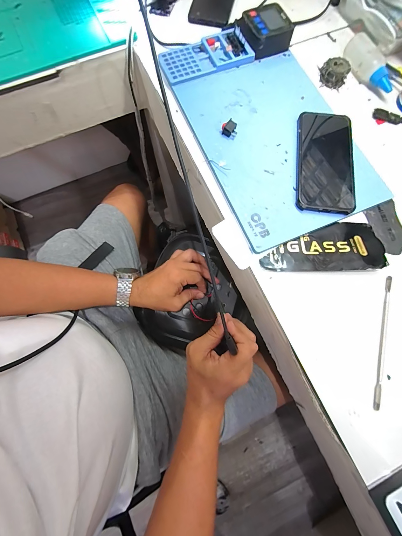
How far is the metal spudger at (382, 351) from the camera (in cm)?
28.1
